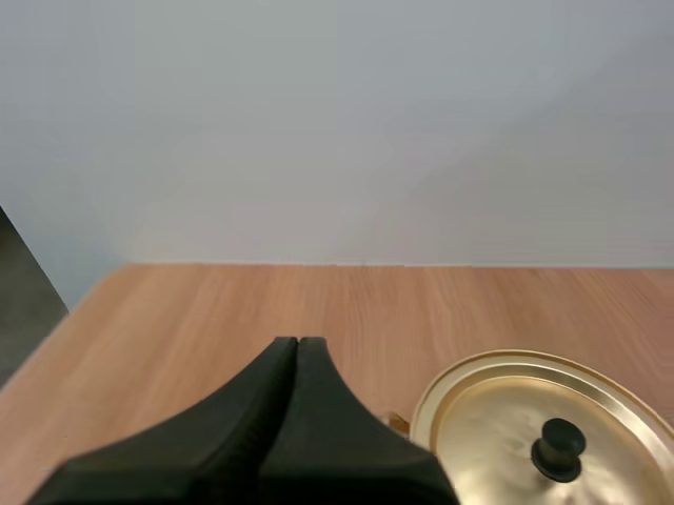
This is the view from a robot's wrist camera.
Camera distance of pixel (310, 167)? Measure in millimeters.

457

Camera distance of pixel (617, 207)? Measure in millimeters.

465

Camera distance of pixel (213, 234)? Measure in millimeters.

518

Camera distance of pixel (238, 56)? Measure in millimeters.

391

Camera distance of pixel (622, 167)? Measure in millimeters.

437

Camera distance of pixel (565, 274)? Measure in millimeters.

504

